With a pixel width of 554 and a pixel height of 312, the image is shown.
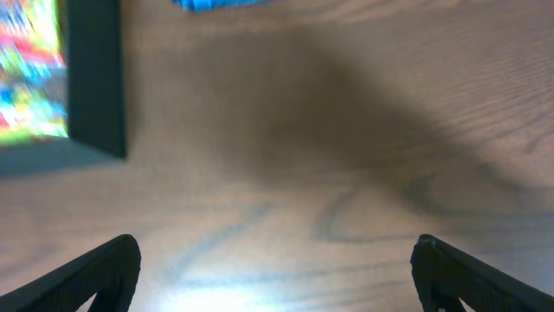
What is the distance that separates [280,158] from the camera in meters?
0.272

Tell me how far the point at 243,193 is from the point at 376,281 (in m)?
0.143

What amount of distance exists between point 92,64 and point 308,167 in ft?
0.684

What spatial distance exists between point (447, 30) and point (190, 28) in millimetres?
284

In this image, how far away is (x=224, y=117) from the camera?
280mm

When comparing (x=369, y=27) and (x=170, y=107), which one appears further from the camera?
(x=369, y=27)

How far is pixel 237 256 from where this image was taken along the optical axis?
0.251m

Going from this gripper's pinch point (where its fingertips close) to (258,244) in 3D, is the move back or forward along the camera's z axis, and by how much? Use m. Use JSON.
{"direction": "forward", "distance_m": 0.159}

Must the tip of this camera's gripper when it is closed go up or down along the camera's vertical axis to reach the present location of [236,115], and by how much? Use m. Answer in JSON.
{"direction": "up", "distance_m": 0.074}

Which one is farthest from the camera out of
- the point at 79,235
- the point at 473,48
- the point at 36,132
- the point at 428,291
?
the point at 473,48

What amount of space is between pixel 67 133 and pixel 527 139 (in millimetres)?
410

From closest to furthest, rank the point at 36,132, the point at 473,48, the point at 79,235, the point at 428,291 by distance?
the point at 428,291
the point at 36,132
the point at 79,235
the point at 473,48

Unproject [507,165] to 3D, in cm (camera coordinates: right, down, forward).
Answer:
(23.1, 1.1, 27.5)

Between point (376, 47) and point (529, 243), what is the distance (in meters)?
0.240

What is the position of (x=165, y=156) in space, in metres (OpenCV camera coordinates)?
(-0.105, 0.002, 0.270)

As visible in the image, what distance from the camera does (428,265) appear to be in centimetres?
8.6

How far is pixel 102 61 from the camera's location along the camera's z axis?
0.251m

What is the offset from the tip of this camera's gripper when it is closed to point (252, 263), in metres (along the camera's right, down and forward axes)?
(-0.020, 0.062, 0.155)

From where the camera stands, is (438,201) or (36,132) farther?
(438,201)

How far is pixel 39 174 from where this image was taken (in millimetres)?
263

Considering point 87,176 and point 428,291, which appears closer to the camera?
point 428,291

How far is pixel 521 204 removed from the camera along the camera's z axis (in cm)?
26.7

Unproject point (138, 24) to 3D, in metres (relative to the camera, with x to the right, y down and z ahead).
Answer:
(-0.148, -0.141, 0.302)

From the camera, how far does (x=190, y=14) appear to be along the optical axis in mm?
307

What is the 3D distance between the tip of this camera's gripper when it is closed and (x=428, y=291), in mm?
49

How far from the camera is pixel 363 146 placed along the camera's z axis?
277 millimetres

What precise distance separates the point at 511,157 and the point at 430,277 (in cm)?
27.1
